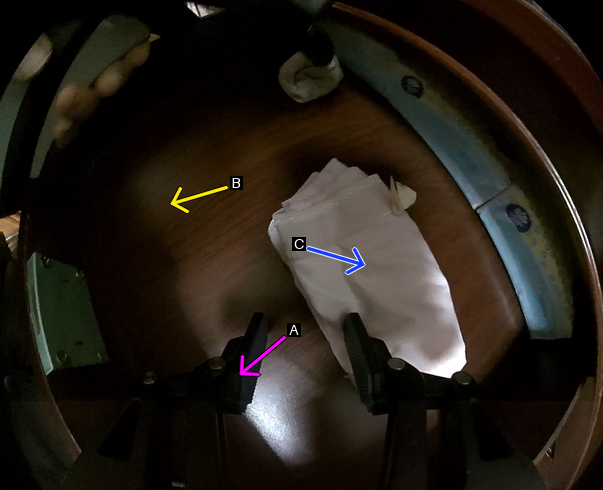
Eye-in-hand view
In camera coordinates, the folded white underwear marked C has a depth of 135 mm.
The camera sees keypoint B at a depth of 159 mm.
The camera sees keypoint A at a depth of 72 mm.
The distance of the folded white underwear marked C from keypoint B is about 146 mm.
